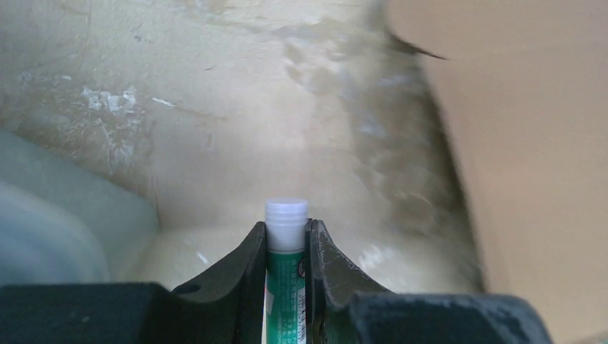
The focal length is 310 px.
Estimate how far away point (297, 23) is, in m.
0.198
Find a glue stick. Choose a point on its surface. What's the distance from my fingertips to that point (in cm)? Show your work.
Where the fingertips would meet: at (292, 224), depth ≈ 14.8 cm
Glue stick: at (285, 209), depth ≈ 12.5 cm
Forward = object depth − fingertip depth = 12.5 − 14.8 = -2.3 cm
Right of the fingertips ≈ -0.2 cm
Down from the fingertips ≈ -1.0 cm
Distance = √(forward² + right² + down²) = √((-2.3)² + (-0.2)² + (-1.0)²) = 2.5 cm
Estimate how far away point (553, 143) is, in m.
0.203
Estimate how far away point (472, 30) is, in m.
0.218
